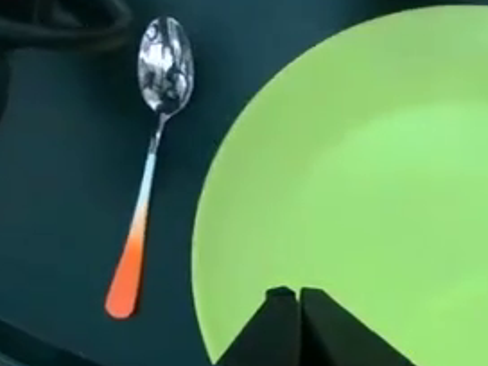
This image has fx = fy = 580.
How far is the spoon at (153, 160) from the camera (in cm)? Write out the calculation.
Physical size ≈ 16.9 cm
Opposite edges: (134, 311), (172, 18)
Size in pixels = √((172 - 134)² + (311 - 18)²) = 295 px
Depth = focal length × physical size / size in pixels = 580 × 16.9 / 295 = 33.2 cm
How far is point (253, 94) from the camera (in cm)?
32.9
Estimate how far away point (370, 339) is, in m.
0.081
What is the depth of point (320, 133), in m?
0.309
